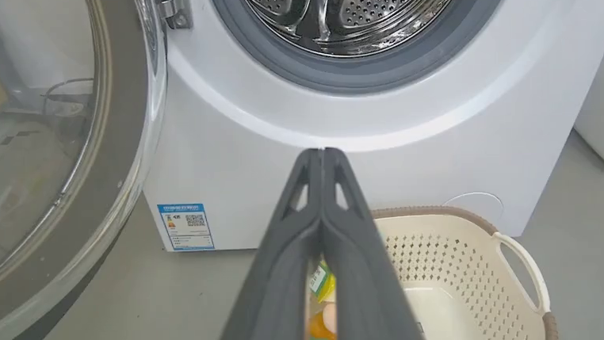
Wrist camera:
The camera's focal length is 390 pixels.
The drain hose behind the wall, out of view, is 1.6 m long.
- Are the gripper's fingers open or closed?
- The gripper's fingers are closed.
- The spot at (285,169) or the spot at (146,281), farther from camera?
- the spot at (146,281)
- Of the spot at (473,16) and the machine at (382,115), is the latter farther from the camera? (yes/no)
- yes
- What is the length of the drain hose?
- The drain hose is 1.6 m long.
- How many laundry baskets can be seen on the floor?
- There is one laundry basket.
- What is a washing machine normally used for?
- It is normally used for washing clothes and other laundry.
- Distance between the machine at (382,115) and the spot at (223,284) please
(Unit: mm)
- around 375mm
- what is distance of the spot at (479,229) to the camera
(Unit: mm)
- around 528mm
